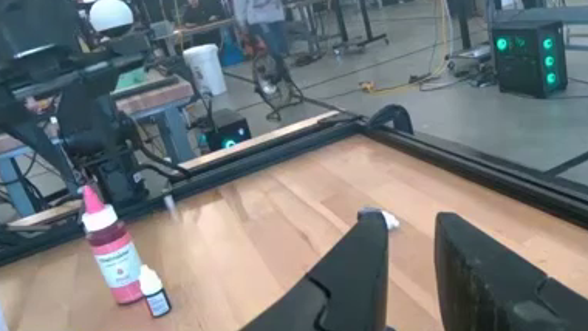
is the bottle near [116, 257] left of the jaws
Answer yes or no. yes
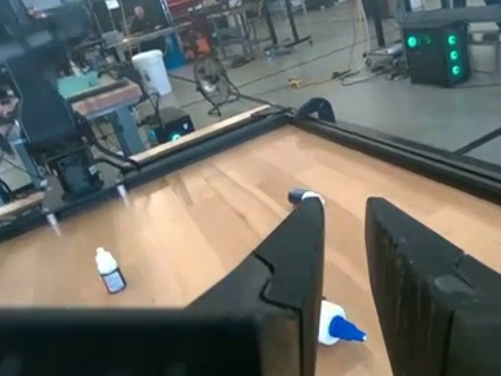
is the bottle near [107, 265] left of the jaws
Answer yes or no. yes
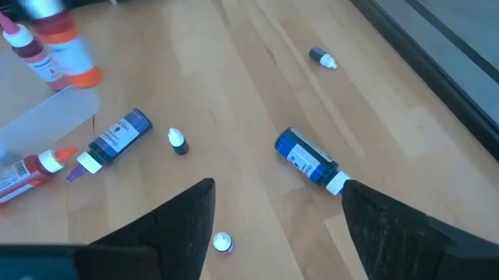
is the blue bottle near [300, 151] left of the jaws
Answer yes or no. no
